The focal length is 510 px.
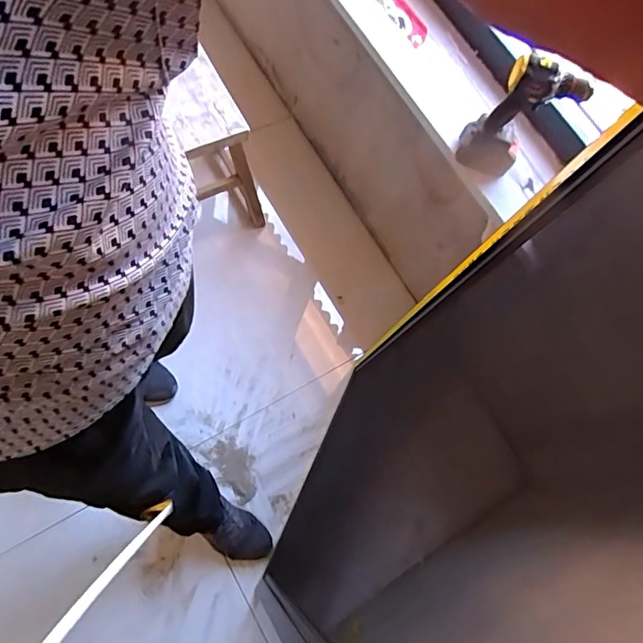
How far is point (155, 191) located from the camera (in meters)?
0.326

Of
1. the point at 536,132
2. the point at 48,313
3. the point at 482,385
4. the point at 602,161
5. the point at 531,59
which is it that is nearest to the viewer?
the point at 48,313

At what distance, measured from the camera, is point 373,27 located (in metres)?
1.131

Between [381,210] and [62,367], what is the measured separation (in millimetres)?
1139

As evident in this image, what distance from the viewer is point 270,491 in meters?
1.238

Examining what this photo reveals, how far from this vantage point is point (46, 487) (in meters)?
0.552

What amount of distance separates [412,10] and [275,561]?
4.159 ft

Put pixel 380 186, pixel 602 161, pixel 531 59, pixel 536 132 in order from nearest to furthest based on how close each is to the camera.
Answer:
pixel 602 161 → pixel 531 59 → pixel 536 132 → pixel 380 186

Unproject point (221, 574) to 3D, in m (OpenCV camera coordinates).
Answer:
(-0.227, 0.576, 1.165)

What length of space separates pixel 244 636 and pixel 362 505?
37.9cm

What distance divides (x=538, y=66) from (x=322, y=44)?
26.19 inches

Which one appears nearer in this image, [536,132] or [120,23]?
[120,23]

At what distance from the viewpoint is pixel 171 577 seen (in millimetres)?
1145

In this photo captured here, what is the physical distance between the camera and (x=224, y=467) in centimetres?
124.5

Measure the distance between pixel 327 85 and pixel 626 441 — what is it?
1.129m

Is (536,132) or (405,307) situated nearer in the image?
(536,132)

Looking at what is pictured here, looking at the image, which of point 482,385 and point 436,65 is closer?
point 436,65

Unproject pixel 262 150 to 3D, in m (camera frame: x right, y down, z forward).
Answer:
(-0.177, -0.519, 1.531)

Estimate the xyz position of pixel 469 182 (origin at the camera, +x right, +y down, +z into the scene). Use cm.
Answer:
(29.8, -28.1, 101.8)

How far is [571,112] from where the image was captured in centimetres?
103.2

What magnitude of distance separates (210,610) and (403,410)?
61.6cm

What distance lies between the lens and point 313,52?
4.377 ft

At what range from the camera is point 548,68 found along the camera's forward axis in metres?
0.805
